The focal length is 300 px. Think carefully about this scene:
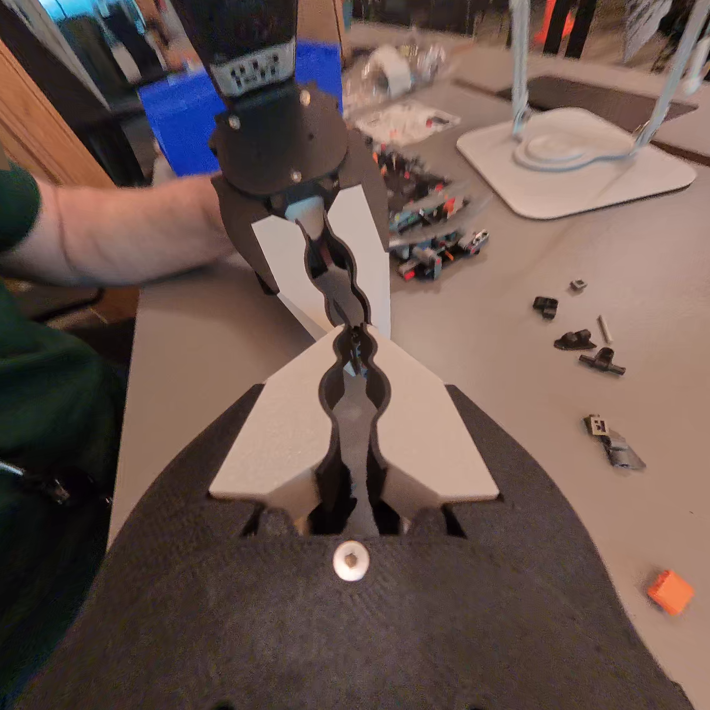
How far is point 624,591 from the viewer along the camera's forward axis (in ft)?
0.434

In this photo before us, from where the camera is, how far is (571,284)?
0.234 meters

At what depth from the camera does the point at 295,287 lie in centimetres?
16.7

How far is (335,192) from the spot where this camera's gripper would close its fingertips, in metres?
0.084

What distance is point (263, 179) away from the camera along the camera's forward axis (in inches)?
6.39

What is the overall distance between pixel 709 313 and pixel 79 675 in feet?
1.079

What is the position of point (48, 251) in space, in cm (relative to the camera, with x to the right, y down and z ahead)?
(-30.2, -10.2, 29.4)

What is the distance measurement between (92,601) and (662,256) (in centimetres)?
36.4

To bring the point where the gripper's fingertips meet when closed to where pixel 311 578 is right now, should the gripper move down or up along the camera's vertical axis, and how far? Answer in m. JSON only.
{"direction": "down", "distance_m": 0.050}

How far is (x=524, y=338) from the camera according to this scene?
0.217m

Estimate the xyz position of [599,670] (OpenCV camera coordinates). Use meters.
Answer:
(0.032, 0.041, 0.039)

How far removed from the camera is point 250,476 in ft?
0.218

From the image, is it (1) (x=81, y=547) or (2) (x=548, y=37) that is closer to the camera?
(1) (x=81, y=547)

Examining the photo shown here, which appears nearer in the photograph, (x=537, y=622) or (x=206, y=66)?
(x=537, y=622)

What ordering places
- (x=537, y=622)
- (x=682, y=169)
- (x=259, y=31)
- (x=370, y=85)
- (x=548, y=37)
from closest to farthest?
(x=537, y=622) → (x=259, y=31) → (x=682, y=169) → (x=370, y=85) → (x=548, y=37)

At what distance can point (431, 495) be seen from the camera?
64mm

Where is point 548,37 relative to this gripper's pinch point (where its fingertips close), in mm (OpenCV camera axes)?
(1183, -1926, 1669)

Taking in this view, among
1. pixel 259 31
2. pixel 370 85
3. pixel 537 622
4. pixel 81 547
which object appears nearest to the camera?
pixel 537 622

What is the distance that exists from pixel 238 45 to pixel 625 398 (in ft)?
0.875

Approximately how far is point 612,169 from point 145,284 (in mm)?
528

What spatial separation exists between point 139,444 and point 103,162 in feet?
3.175

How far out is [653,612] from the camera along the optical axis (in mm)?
127

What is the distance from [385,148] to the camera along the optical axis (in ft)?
1.105

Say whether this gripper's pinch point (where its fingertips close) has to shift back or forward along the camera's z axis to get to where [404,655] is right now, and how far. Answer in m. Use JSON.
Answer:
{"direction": "back", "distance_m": 0.112}

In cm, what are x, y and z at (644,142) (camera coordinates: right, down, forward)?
(29.3, -21.5, 30.1)

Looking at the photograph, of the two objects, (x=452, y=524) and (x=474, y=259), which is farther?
(x=474, y=259)

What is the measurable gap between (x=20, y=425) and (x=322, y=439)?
255 millimetres
